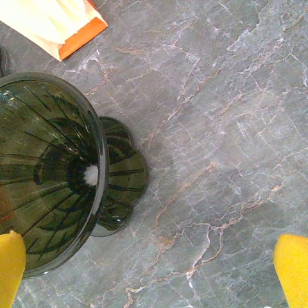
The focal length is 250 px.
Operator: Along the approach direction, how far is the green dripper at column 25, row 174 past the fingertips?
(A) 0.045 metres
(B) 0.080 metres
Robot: B
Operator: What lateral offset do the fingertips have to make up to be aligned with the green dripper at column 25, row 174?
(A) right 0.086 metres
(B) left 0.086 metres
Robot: B
